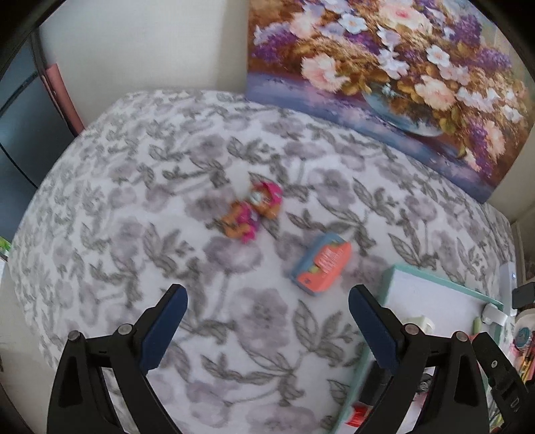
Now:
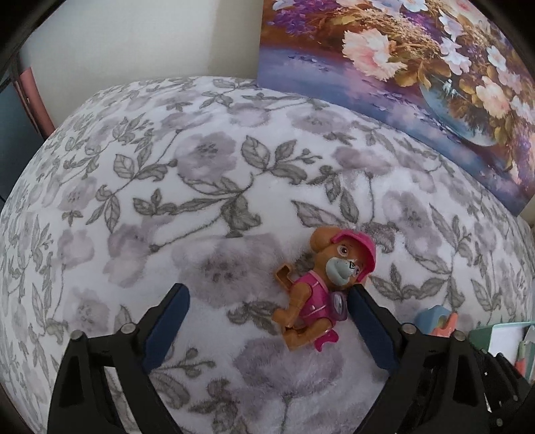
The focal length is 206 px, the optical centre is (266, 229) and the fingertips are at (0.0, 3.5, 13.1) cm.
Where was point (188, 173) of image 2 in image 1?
[195, 157]
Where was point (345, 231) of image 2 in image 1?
[262, 181]
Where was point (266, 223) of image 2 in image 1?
[232, 182]
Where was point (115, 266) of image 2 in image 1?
[149, 204]
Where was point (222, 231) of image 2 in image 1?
[209, 185]
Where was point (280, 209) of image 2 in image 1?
[241, 176]
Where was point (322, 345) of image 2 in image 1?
[247, 241]
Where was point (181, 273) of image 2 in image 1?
[186, 205]
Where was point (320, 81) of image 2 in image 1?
[288, 96]
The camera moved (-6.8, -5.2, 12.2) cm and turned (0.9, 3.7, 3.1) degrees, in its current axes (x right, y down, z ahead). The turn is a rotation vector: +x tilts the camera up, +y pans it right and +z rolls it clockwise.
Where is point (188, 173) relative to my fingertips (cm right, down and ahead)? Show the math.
Match in image 1: (195, 157)
Lens distortion: too large to triangulate
Estimated depth ~ 17.2 cm
Right of the camera ~ -7.1 cm
Down from the camera ~ -5.1 cm
From the fingertips = (right, down, depth) - fingertips = (-7.1, -5.1, 17.2) - (0.0, 3.5, 13.1) = (-7.1, -8.6, 4.1) cm
If I closed now, would that point be between the fingertips? no
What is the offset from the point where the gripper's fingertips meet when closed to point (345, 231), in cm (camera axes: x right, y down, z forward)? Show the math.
Match in image 1: (262, 181)
Lens distortion: small
Corrected for the turn = (262, 181) rotated by (-0.9, -3.7, -3.1) degrees = (246, 185)
Shift in x = 246 - 345 = -99 px
Pixels from centre = 246 - 266 = -20 px
Depth = (focal length * move right - pixels from centre * move ahead) / shift = (206 * (-6.8) - (-20) * 12.2) / (-99) = (-1400.8 - (-244)) / (-99) = -1156.8 / (-99) = 11.7 cm
Right of the camera ~ 4.7 cm
Down from the camera ~ 0.1 cm
From the fingertips = (right, down, depth) - fingertips = (4.7, 0.1, 11.7) - (0.0, 3.5, 13.1) = (4.7, -3.4, -1.4) cm
If I closed now, would that point be between the fingertips? no
